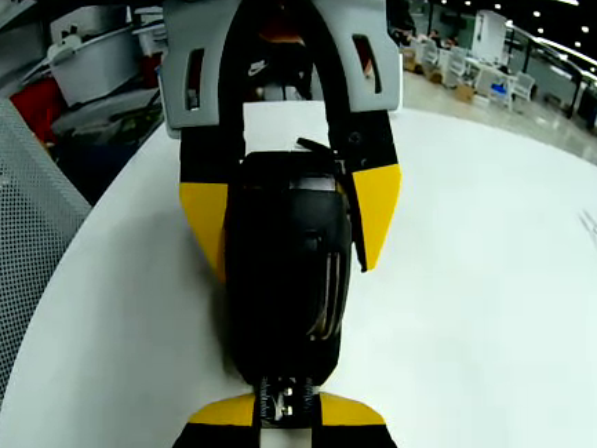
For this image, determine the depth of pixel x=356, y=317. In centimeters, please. 15.2 centimeters
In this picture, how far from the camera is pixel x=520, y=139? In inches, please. 16.2 inches
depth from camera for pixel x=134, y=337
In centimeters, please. 13.8 centimeters
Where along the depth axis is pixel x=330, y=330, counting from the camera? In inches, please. 4.1 inches
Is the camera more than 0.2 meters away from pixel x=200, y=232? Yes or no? no
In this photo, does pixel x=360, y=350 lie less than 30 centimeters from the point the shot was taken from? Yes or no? yes
